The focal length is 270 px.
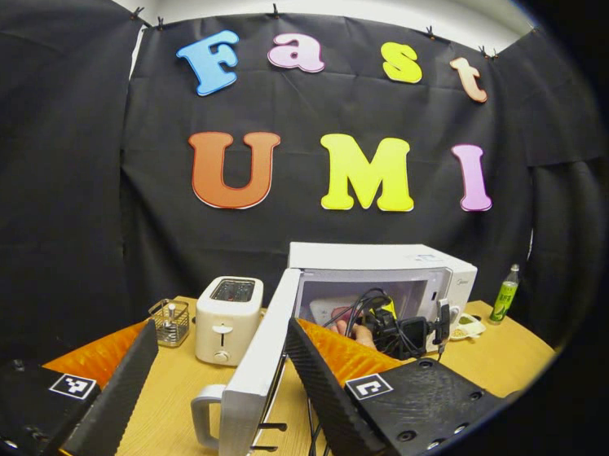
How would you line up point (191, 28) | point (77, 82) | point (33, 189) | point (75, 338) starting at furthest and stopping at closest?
point (191, 28) > point (75, 338) > point (77, 82) > point (33, 189)

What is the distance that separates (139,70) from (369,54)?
0.953 m

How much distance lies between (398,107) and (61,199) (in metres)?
1.219

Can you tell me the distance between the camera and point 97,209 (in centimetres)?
63.7

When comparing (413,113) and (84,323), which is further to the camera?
(413,113)

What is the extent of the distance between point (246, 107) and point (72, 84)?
615mm

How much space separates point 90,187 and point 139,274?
16.39 inches

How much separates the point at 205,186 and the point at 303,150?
36.1 cm

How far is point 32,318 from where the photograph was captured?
38.3cm

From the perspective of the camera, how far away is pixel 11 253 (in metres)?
0.335

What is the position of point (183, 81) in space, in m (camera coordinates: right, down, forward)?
(-0.420, -0.639, 0.767)

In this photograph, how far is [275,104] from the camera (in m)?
0.829

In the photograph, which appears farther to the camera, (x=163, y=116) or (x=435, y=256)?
(x=163, y=116)

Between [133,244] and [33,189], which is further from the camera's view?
[133,244]

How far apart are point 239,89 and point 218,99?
8.9 cm

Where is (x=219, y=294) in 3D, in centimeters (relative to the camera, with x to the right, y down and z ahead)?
(-16.3, 15.4, 48.8)

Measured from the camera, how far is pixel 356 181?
87.7 centimetres

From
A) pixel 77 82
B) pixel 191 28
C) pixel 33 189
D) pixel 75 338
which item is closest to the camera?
pixel 33 189

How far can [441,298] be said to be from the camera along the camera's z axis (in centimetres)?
46.5

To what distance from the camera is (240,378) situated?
0.150 meters

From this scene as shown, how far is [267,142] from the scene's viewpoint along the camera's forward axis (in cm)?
83.4

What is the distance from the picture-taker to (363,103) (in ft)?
2.837

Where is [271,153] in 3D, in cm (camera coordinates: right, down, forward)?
(-10.1, -28.3, 83.8)
